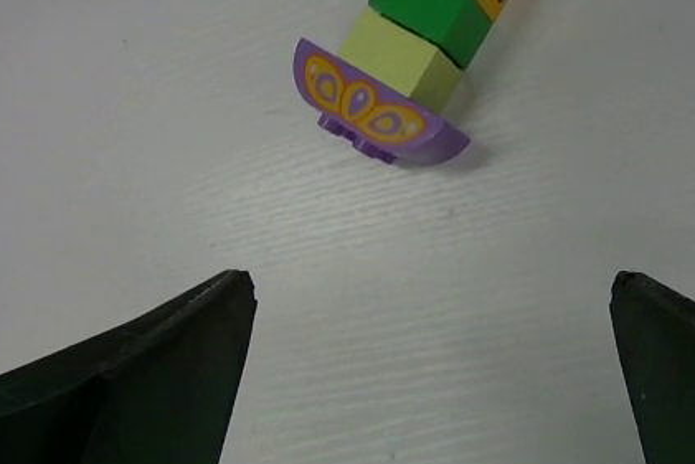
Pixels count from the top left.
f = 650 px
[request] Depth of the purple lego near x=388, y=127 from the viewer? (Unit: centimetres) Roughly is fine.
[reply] 21 centimetres
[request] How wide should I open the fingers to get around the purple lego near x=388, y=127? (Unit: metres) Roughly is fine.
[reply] 0.02 metres
